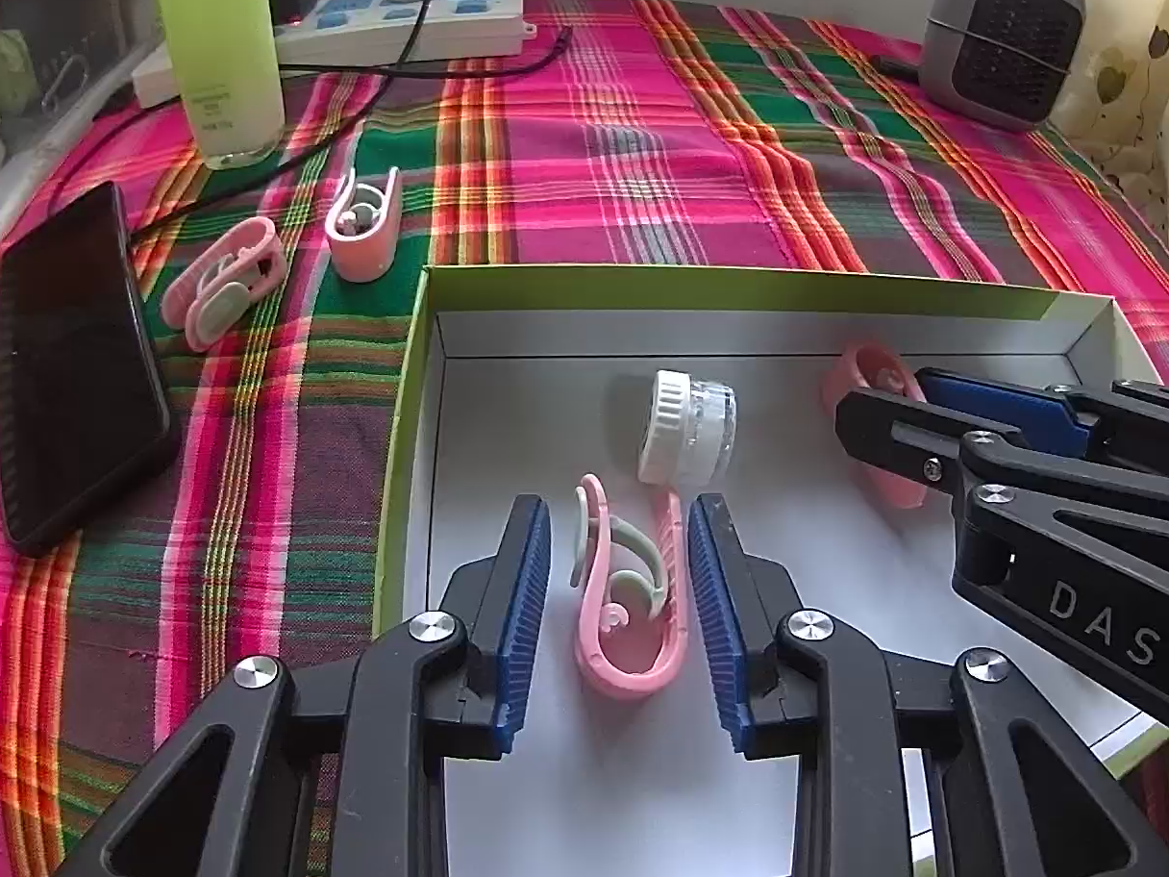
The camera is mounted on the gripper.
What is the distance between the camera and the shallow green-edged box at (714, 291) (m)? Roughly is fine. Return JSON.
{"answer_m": 0.15}
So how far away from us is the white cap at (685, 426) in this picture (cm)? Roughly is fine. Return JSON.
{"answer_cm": 13}
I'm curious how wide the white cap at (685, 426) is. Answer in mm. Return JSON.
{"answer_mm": 21}
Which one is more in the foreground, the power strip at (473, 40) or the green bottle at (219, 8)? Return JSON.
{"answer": "green bottle"}
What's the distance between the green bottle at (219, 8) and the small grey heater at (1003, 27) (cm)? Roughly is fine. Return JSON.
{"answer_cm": 43}
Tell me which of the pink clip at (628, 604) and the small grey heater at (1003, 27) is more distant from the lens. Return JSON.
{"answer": "small grey heater"}
